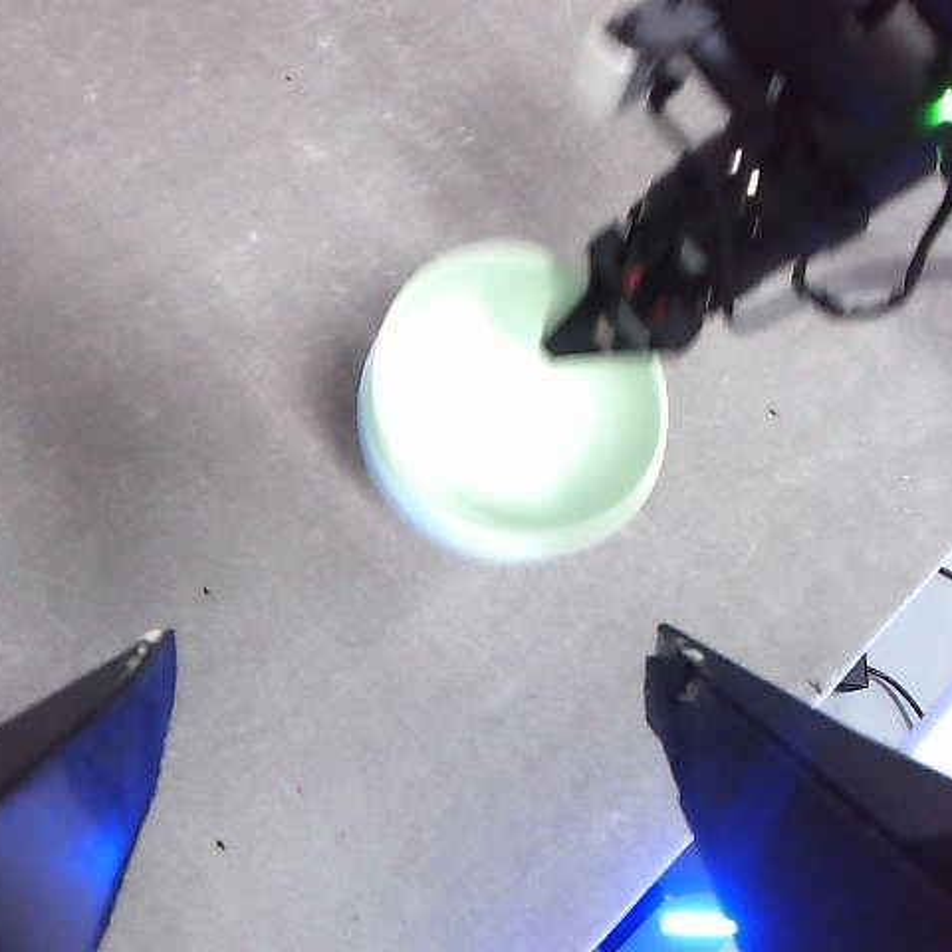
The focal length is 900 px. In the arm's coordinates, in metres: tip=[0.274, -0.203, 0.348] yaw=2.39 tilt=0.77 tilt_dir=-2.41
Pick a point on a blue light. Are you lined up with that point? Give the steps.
Blue light: at (683, 923)
Spot straight below the gripper: (355, 808)
Error right in the picture ≈ 0.012 m
Error up in the picture ≈ -0.032 m
Picture right, in the arm's axes = (cos(yaw), sin(yaw)) = (cos(2.39), sin(2.39)) = (-0.731, 0.683)
Picture up, in the arm's axes = (-sin(yaw), cos(yaw)) = (-0.683, -0.731)
Move = error right * picture right + error up * picture up = 0.012 * (-0.731, 0.683) + (-0.032) * (-0.683, -0.731) = (0.013, 0.032) m
Target = tip + move = (0.274, -0.203) + (0.013, 0.032) = (0.287, -0.171) m
Length of the move = sqrt(0.013^2 + 0.032^2) = 0.035 m
Lined up (within 0.02 m)? 0.035 >= 0.02, so no
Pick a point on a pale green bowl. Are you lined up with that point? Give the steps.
Pale green bowl: at (520, 455)
Spot straight below the gripper: (355, 808)
Error right in the picture ≈ 0.077 m
Error up in the picture ≈ 0.161 m
Picture right, in the arm's axes = (cos(yaw), sin(yaw)) = (cos(2.39), sin(2.39)) = (-0.731, 0.683)
Picture up, in the arm's axes = (-sin(yaw), cos(yaw)) = (-0.683, -0.731)
Move = error right * picture right + error up * picture up = 0.077 * (-0.731, 0.683) + 0.161 * (-0.683, -0.731) = (-0.166, -0.065) m
Target = tip + move = (0.274, -0.203) + (-0.166, -0.065) = (0.108, -0.268) m
Length of the move = sqrt((-0.166)^2 + (-0.065)^2) = 0.178 m
Lined up (within 0.02 m)? 0.178 >= 0.02, so no
